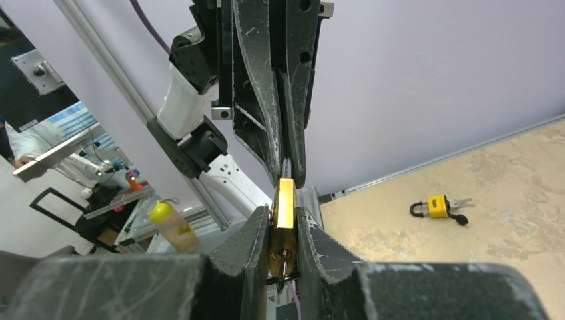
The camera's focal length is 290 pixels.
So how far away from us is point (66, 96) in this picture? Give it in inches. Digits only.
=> 38.0
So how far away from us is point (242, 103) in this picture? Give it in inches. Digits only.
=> 8.1
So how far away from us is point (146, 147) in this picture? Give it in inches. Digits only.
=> 36.6
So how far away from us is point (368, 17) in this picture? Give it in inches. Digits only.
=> 24.7
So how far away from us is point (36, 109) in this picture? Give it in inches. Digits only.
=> 35.9
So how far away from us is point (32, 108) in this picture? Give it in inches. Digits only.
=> 35.6
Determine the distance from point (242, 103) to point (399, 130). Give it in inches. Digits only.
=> 25.8
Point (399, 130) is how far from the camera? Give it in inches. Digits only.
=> 30.3
